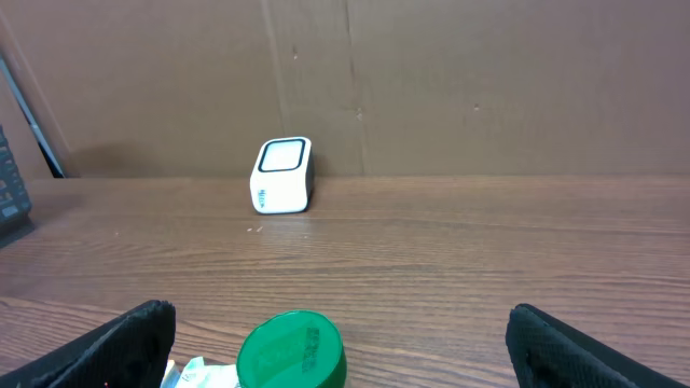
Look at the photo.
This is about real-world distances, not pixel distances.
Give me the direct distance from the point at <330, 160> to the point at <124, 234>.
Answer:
approx. 37 cm
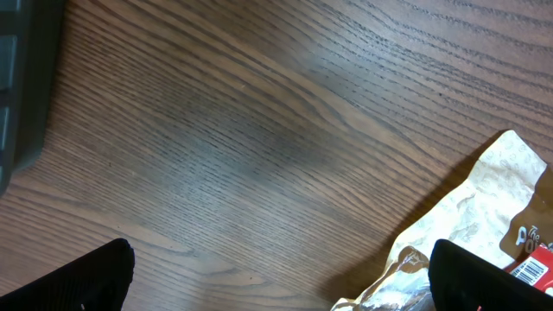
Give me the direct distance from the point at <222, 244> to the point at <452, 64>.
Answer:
approx. 21 cm
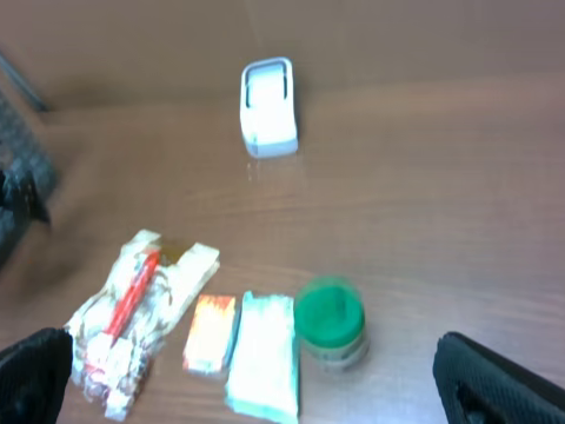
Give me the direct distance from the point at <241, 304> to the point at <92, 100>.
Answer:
approx. 74 cm
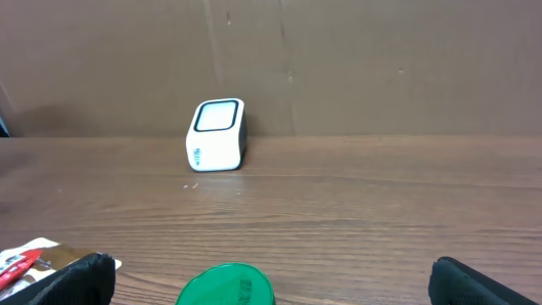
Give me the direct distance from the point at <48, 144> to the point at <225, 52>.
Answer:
approx. 51 cm
